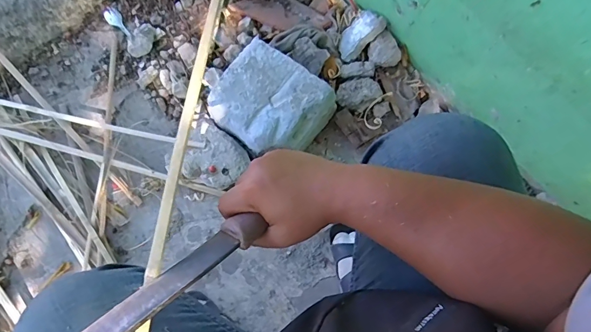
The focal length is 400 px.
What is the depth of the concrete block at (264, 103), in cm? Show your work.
Opposite edges: (226, 68), (314, 139)
Real size ≈ 23.9 cm
Apparent size = √((314 − 226)² + (139 − 68)²) = 113 px
Distance from the camera = focal length × real size ÷ apparent size = 400 × 23.9 ÷ 113 = 84.6 cm
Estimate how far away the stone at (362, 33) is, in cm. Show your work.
Opposite edges: (382, 16), (341, 59)
Real size ≈ 13.1 cm
Apparent size = √((382 − 341)² + (59 − 16)²) = 59 px
Distance from the camera = focal length × real size ÷ apparent size = 400 × 13.1 ÷ 59 = 88.8 cm
